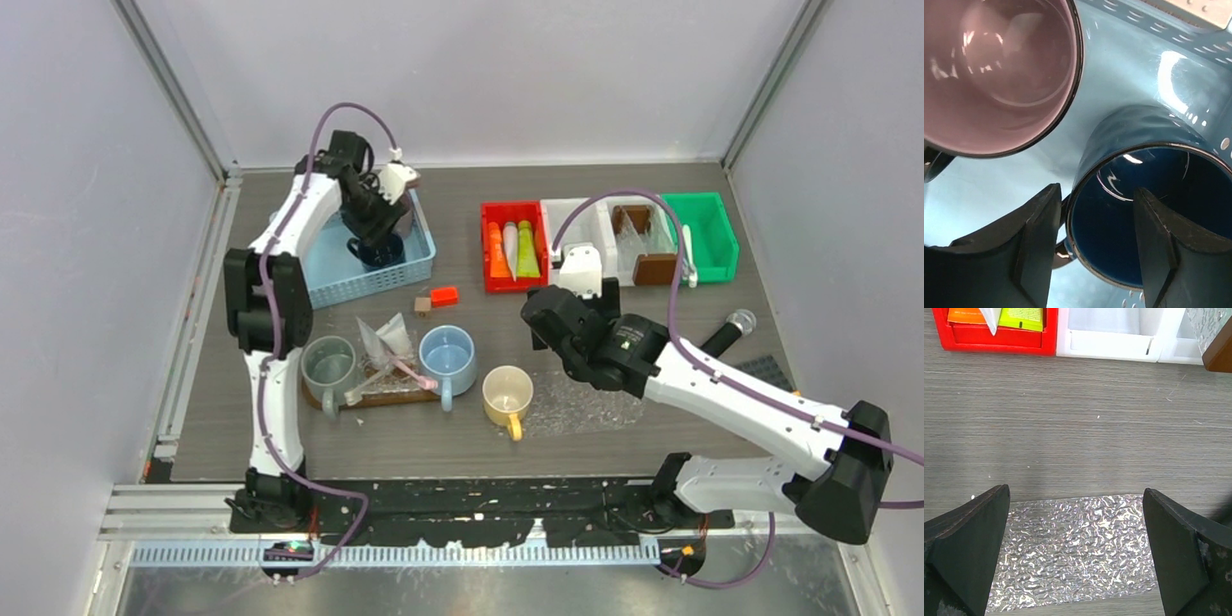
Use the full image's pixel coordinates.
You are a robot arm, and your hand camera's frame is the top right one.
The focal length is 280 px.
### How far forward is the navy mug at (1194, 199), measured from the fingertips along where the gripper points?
1.1 centimetres

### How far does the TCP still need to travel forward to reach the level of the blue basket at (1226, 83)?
7.9 centimetres

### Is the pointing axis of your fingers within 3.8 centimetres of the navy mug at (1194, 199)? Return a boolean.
False

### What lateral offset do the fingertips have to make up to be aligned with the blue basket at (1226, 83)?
Right 9.1 centimetres

